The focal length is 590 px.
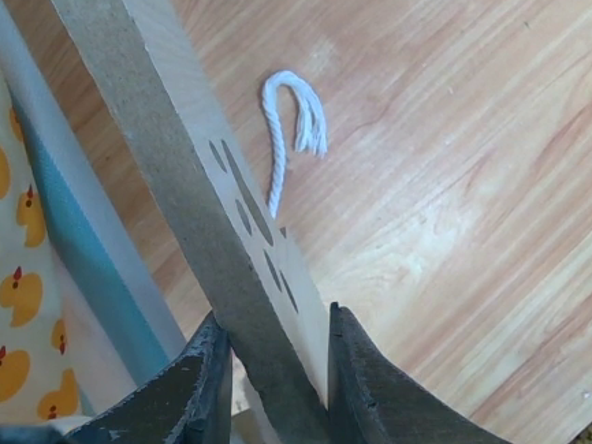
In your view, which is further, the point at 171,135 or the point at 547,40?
the point at 547,40

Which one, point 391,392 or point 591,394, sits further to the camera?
point 591,394

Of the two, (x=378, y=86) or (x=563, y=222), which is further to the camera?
(x=563, y=222)

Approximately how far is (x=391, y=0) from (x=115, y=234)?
0.194 meters

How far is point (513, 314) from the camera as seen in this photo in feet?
1.195

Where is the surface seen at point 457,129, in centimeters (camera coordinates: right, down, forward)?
(9.1, -5.2, 33.8)

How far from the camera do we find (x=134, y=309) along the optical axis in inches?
12.98

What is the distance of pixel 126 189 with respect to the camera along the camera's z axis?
31.6cm

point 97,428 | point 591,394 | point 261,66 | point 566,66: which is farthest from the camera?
point 591,394

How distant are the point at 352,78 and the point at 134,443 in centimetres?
28.2

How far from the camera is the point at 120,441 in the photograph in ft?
0.220

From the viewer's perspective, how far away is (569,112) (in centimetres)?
34.7

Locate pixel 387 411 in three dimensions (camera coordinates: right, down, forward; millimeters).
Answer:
(13, 27, 82)

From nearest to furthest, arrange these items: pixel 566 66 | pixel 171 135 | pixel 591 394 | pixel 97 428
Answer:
1. pixel 97 428
2. pixel 171 135
3. pixel 566 66
4. pixel 591 394

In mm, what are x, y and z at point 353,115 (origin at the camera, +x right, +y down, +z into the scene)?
(31, -58, 328)

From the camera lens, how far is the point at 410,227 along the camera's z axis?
34.4cm

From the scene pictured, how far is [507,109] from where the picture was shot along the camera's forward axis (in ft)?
1.118

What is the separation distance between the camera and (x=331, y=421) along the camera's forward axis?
0.120m

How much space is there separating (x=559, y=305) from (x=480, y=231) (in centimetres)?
7.4

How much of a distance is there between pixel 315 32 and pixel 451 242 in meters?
0.143

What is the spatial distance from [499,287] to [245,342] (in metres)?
0.269

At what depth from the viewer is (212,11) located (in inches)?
12.12

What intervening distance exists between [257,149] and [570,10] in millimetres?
192
